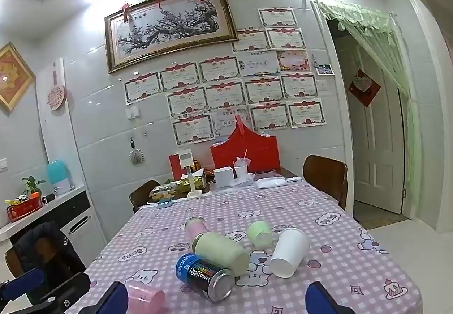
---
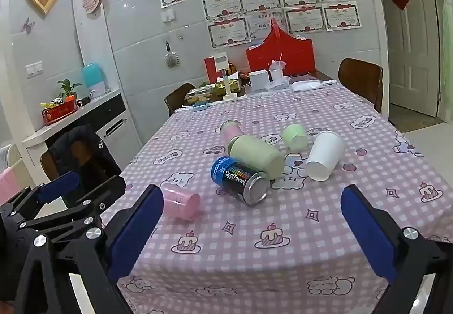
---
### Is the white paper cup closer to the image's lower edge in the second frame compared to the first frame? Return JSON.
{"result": "no"}

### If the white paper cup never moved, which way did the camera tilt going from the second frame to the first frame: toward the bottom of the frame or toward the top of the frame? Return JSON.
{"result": "toward the top of the frame"}

